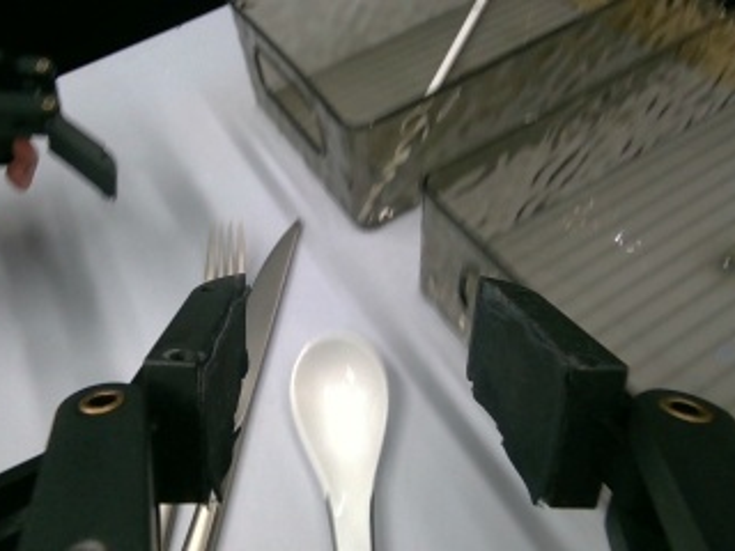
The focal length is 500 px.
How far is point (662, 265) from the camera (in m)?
0.242
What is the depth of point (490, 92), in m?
0.242
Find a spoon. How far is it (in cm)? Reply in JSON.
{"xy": [343, 421], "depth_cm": 22.4}
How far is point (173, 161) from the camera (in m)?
0.344
